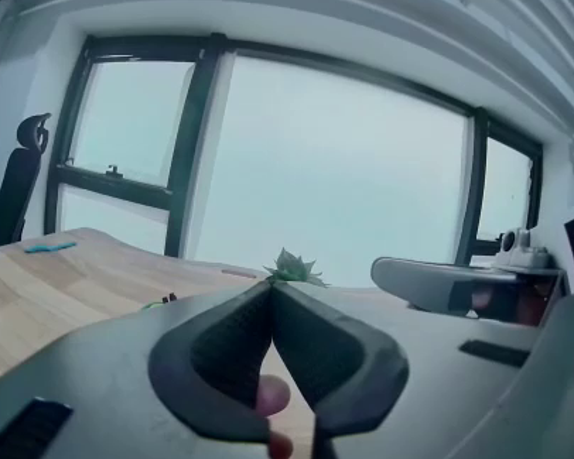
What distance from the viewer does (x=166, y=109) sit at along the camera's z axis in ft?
2.915

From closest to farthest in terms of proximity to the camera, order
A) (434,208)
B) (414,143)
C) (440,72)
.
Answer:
(440,72), (414,143), (434,208)

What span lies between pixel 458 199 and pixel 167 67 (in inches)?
75.09

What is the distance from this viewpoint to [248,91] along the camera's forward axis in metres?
0.935

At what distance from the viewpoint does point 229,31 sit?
0.745m

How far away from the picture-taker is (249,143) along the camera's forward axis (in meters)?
0.997

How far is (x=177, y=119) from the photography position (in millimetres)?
909

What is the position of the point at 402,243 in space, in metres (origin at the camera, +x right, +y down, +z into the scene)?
(0.658, 0.099, 1.183)

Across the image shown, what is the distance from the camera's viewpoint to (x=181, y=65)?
82.7 centimetres

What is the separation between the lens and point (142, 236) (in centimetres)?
100.6

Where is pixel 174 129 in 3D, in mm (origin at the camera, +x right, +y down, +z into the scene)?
(-580, -501, 921)

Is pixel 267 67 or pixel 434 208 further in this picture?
pixel 434 208

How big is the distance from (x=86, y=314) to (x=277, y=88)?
1.166 m

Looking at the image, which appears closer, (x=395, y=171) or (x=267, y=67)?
(x=267, y=67)

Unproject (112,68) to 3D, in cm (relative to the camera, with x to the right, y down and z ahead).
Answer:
(-103.1, -90.1, 77.6)

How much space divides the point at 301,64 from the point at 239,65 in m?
0.340

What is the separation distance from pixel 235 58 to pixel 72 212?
1344 millimetres

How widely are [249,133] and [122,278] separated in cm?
84.4

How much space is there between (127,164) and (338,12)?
129.3 cm

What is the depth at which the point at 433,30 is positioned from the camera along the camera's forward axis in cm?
63.8

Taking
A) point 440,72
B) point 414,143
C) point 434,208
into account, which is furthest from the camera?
point 434,208

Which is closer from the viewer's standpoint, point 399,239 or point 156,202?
point 156,202

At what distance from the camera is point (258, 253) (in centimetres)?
111.5
